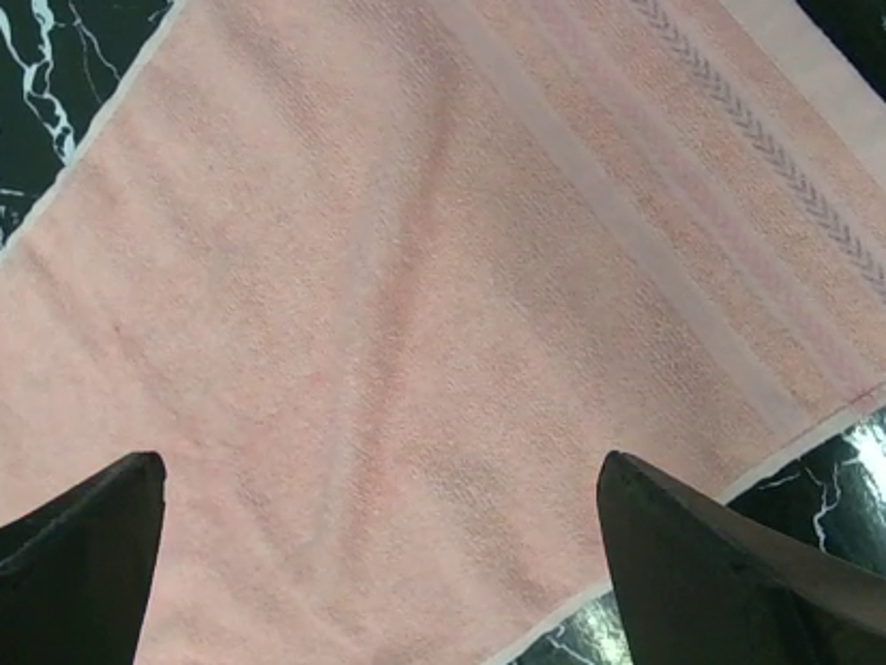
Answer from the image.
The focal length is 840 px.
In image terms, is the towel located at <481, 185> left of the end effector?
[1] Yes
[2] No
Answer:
[2] No
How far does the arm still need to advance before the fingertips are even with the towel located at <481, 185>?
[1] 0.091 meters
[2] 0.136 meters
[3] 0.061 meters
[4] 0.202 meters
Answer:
[4] 0.202 meters
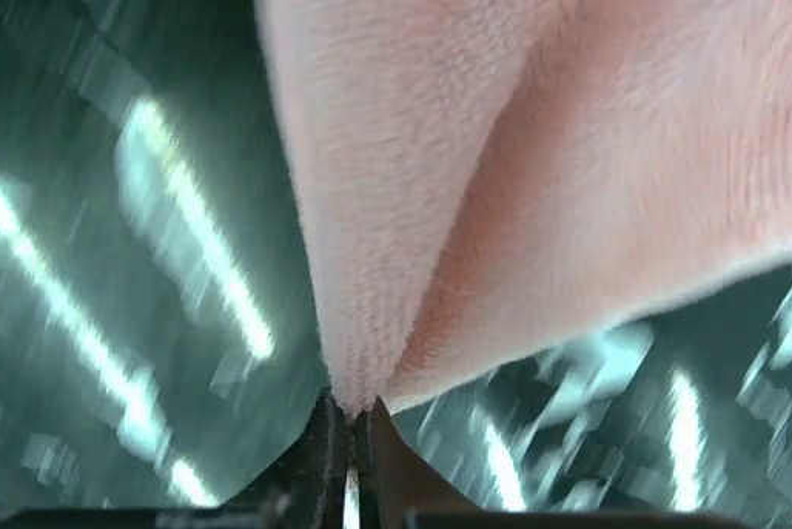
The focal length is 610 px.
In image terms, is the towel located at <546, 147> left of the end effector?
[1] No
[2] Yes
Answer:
[1] No
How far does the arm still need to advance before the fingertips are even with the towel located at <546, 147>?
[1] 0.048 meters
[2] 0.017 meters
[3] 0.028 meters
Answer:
[3] 0.028 meters
